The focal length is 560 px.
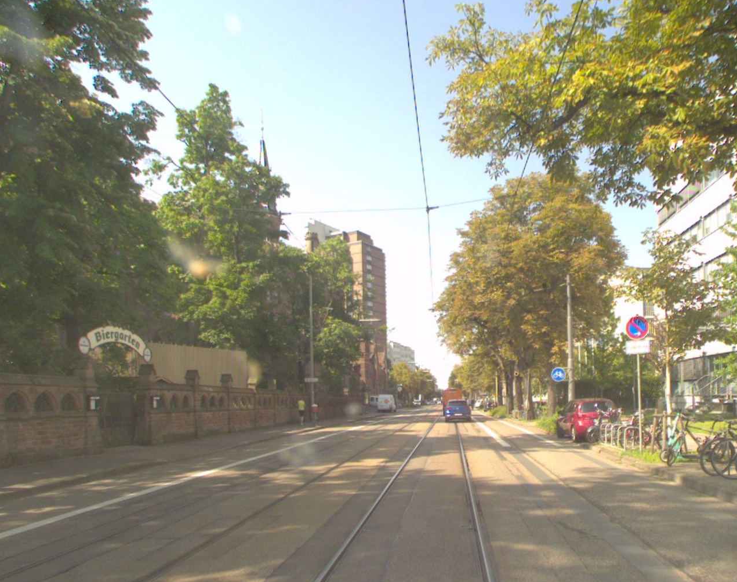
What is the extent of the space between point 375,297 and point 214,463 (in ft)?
122

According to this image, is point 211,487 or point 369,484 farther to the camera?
point 211,487

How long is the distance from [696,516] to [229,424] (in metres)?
24.1

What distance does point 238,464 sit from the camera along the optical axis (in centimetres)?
1449

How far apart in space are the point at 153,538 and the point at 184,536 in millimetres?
317

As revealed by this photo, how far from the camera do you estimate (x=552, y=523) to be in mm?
6044

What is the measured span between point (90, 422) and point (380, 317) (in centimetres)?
2700

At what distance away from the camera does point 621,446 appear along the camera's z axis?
14.2 metres

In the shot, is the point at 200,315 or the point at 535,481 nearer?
the point at 535,481

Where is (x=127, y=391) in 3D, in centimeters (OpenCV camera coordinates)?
(-895, 387, 2239)

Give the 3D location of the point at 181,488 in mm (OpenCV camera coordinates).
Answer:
(-3401, 3610, 10424)

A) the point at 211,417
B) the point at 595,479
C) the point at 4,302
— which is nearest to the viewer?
the point at 595,479

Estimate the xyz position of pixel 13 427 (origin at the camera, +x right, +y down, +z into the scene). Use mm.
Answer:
(-8596, 3398, 14737)

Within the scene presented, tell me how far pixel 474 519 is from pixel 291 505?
9.19 feet

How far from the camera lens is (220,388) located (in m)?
27.2

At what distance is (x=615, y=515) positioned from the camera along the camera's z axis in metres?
6.60

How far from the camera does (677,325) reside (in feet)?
41.7

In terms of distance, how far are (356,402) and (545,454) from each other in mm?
51279

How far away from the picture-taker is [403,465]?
41.5 feet

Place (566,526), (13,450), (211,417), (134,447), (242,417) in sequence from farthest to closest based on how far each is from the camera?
(242,417), (211,417), (134,447), (13,450), (566,526)

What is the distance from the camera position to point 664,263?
12882mm

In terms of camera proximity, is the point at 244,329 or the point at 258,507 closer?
the point at 258,507

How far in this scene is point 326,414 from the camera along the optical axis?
47.8 meters
